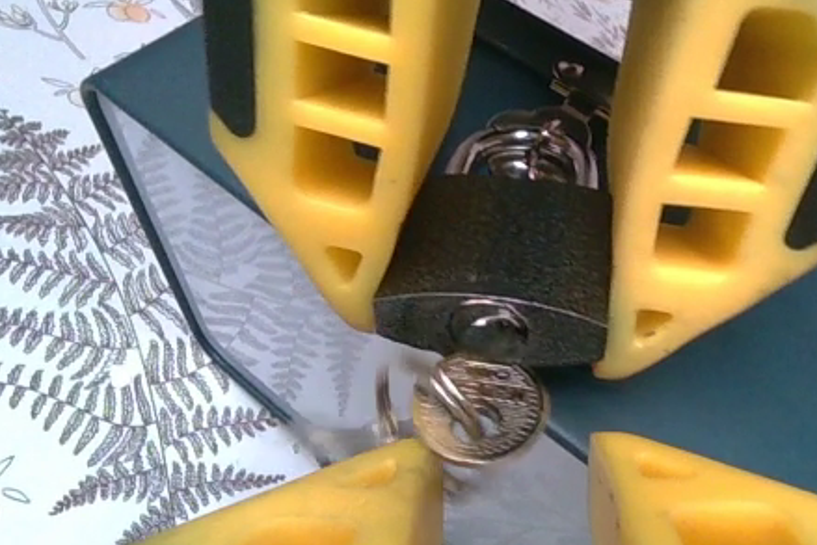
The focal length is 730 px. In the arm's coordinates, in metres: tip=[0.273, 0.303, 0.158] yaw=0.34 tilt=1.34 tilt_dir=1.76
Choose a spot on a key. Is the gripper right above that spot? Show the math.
Key: at (481, 408)
Going straight down, the gripper lands at: (517, 469)
Gap right in the picture ~ -0.008 m
Gap up in the picture ~ 0.003 m
Picture right, in the arm's axes = (cos(yaw), sin(yaw)) = (cos(0.34), sin(0.34)) = (0.943, 0.333)
Picture up, in the arm's axes = (-sin(yaw), cos(yaw)) = (-0.333, 0.943)
Move = gap right * picture right + gap up * picture up = -0.008 * (0.943, 0.333) + 0.003 * (-0.333, 0.943) = (-0.009, 0.000) m
New position = tip + move = (0.273, 0.303) + (-0.009, 0.000) = (0.264, 0.303) m
Length of the move = sqrt((-0.009)**2 + 0.000**2) = 0.009 m
Lined up (within 0.02 m)? 0.009 < 0.02, so yes
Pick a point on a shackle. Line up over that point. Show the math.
Shackle: at (531, 147)
Going straight down, the gripper lands at: (517, 469)
Gap right in the picture ~ -0.006 m
Gap up in the picture ~ 0.047 m
Picture right, in the arm's axes = (cos(yaw), sin(yaw)) = (cos(0.34), sin(0.34)) = (0.943, 0.333)
Picture up, in the arm's axes = (-sin(yaw), cos(yaw)) = (-0.333, 0.943)
Move = gap right * picture right + gap up * picture up = -0.006 * (0.943, 0.333) + 0.047 * (-0.333, 0.943) = (-0.021, 0.042) m
New position = tip + move = (0.273, 0.303) + (-0.021, 0.042) = (0.252, 0.345) m
Length of the move = sqrt((-0.021)**2 + 0.042**2) = 0.047 m
Lined up before moving (within 0.02 m)? 0.047 >= 0.02, so no
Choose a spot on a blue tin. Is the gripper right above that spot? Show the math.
Blue tin: at (780, 398)
Going straight down, the gripper lands at: (517, 469)
Gap right in the picture ~ 0.041 m
Gap up in the picture ~ 0.017 m
Picture right, in the arm's axes = (cos(yaw), sin(yaw)) = (cos(0.34), sin(0.34)) = (0.943, 0.333)
Picture up, in the arm's axes = (-sin(yaw), cos(yaw)) = (-0.333, 0.943)
Move = gap right * picture right + gap up * picture up = 0.041 * (0.943, 0.333) + 0.017 * (-0.333, 0.943) = (0.033, 0.030) m
New position = tip + move = (0.273, 0.303) + (0.033, 0.030) = (0.306, 0.333) m
Length of the move = sqrt(0.033**2 + 0.030**2) = 0.045 m
Lined up (within 0.02 m)? 0.045 >= 0.02, so no
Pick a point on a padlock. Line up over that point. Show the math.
Padlock: at (499, 278)
Going straight down, the gripper lands at: (517, 469)
Gap right in the picture ~ -0.011 m
Gap up in the picture ~ 0.016 m
Picture right, in the arm's axes = (cos(yaw), sin(yaw)) = (cos(0.34), sin(0.34)) = (0.943, 0.333)
Picture up, in the arm's axes = (-sin(yaw), cos(yaw)) = (-0.333, 0.943)
Move = gap right * picture right + gap up * picture up = -0.011 * (0.943, 0.333) + 0.016 * (-0.333, 0.943) = (-0.016, 0.011) m
New position = tip + move = (0.273, 0.303) + (-0.016, 0.011) = (0.257, 0.314) m
Length of the move = sqrt((-0.016)**2 + 0.011**2) = 0.019 m
Lined up before moving (within 0.02 m)? 0.019 < 0.02, so yes
